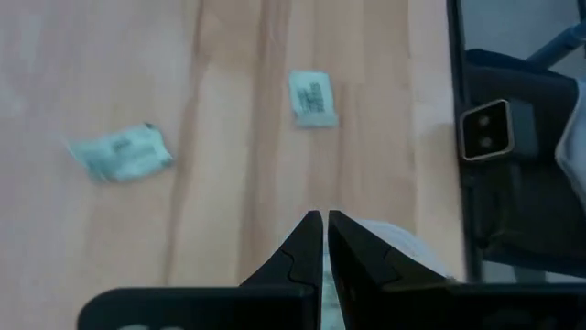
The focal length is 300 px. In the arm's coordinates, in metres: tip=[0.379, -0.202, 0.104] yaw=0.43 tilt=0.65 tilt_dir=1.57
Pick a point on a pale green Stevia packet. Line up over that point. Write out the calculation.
Pale green Stevia packet: pixel (309, 86)
Where the gripper would land: (265, 228)
Error right in the picture: about 0.031 m
Error up in the picture: about 0.109 m
Picture right, in the arm's axes = (cos(yaw), sin(yaw)) = (cos(0.43), sin(0.43)) = (0.909, 0.417)
Picture up, in the arm's axes = (-sin(yaw), cos(yaw)) = (-0.417, 0.909)
Move = error right * picture right + error up * picture up = 0.031 * (0.909, 0.417) + 0.109 * (-0.417, 0.909) = (-0.017, 0.112) m
Goal = tip + move = (0.379, -0.202) + (-0.017, 0.112) = (0.362, -0.090) m
Length of the move = sqrt((-0.017)^2 + 0.112^2) = 0.113 m
Already lined up (within 0.02 m)? 0.113 >= 0.02, so no
